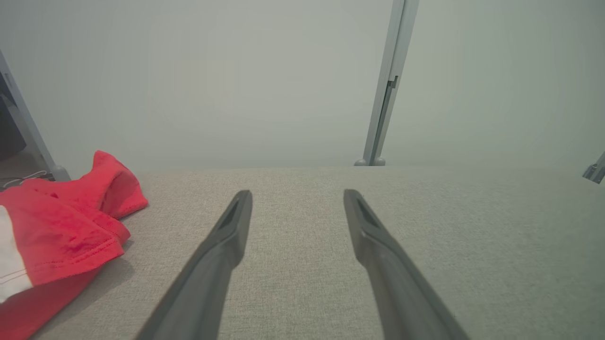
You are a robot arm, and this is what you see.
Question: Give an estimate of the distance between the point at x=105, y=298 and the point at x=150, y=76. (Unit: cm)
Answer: ~59.0 cm.

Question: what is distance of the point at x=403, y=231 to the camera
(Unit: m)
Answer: ~0.297 m.

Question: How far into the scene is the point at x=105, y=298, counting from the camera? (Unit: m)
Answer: ~0.208 m.

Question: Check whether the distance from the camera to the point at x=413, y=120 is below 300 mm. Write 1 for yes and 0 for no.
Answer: 0

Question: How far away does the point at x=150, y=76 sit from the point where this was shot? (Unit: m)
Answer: ~0.595 m.

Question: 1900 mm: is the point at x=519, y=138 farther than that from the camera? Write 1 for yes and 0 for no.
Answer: 0

